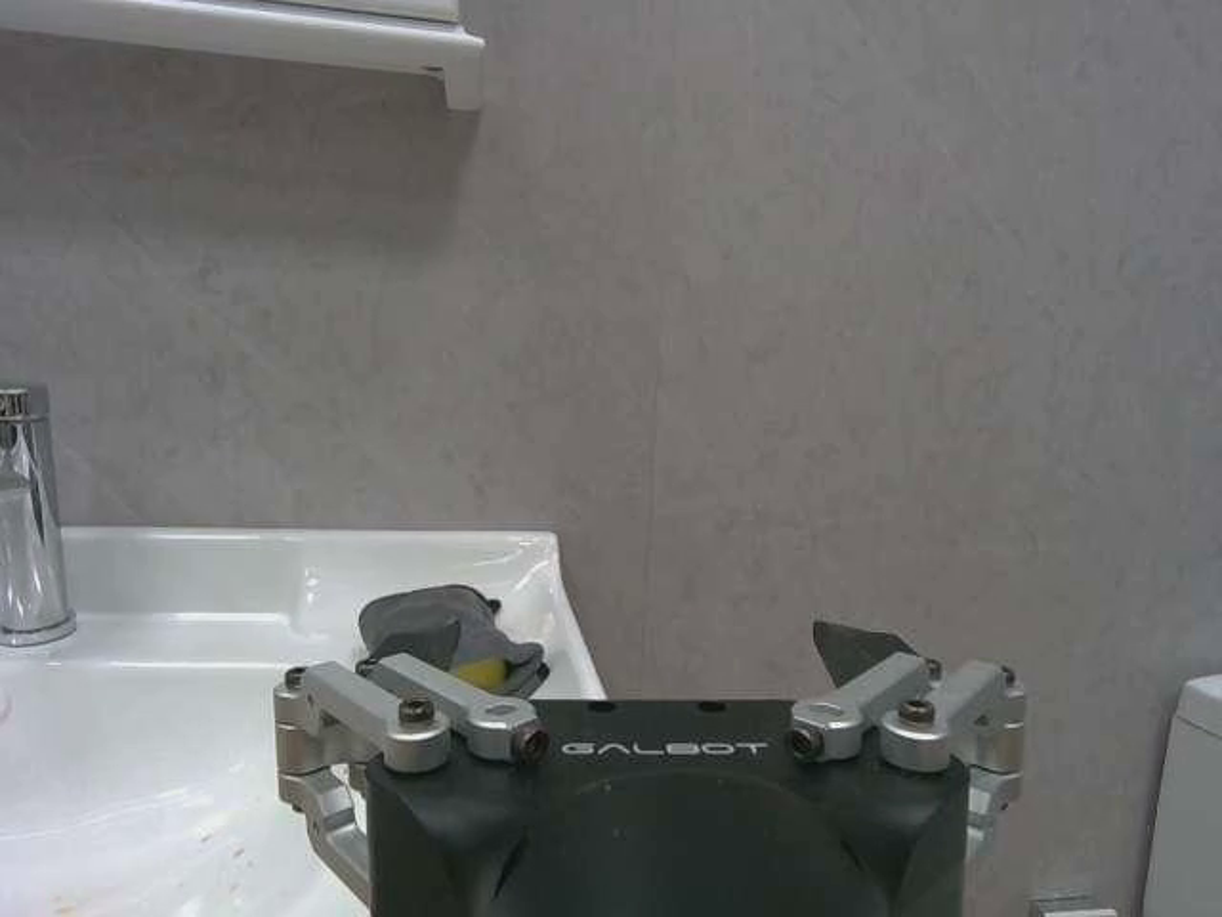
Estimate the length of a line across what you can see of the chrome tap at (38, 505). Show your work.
Real span ≈ 19.3 cm
Opposite edges: (38, 386), (38, 642)
Apparent span = 642 - 386 = 256 px
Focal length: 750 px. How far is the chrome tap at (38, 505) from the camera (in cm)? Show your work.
Distance from the camera = focal length * real span / apparent span = 750 * 19.3 / 256 = 56.5 cm
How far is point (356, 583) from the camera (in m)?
0.636
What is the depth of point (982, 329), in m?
0.735
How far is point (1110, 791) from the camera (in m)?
0.830
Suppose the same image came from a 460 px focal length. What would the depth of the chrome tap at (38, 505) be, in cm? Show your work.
Distance from the camera = focal length * real span / apparent span = 460 * 19.3 / 256 = 34.7 cm
